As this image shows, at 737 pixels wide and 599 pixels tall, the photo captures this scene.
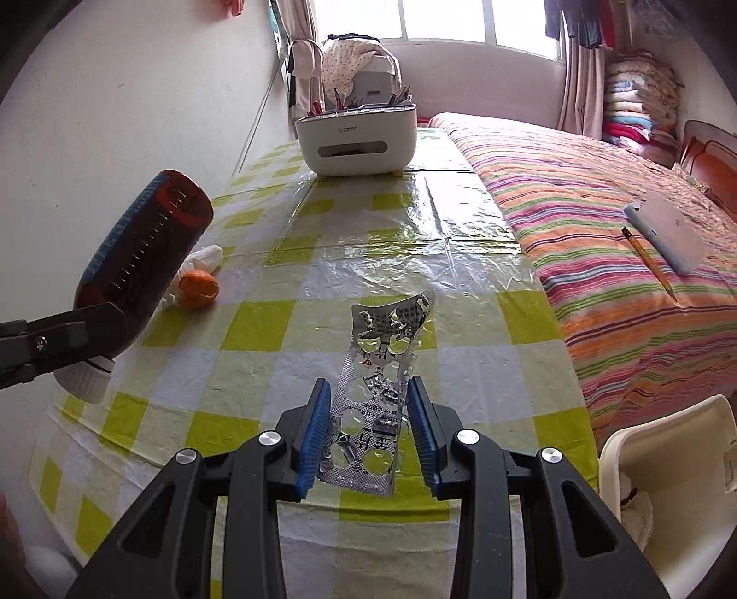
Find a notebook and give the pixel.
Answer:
[668, 233]

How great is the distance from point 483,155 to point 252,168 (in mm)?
585

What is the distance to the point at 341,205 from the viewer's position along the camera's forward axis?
373 millimetres

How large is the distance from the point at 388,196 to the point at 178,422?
14.41 inches

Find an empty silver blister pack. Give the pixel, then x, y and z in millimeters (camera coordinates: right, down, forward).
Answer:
(383, 383), at (6, 30, 121)

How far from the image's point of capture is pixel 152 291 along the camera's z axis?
93 millimetres

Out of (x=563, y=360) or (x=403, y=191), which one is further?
(x=403, y=191)

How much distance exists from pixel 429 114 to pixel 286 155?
2.05 m

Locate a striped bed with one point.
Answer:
[622, 240]

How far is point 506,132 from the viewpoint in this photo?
729mm

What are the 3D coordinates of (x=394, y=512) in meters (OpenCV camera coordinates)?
(0.013, 0.101, 0.119)

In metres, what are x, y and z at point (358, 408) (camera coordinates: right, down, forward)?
(-0.004, 0.040, 0.116)

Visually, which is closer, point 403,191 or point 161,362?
point 161,362

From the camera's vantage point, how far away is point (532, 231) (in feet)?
1.01

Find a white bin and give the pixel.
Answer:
(663,461)

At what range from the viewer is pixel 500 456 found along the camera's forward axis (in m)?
0.06

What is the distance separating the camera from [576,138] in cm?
81.5

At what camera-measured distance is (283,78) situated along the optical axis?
1.10 metres

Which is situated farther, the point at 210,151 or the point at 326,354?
the point at 210,151

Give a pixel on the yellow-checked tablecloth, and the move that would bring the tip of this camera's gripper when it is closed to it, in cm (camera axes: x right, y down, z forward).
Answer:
(258,350), offset (-8.5, -0.8, 7.6)

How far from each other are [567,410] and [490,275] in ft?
0.45

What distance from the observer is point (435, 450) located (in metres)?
0.07
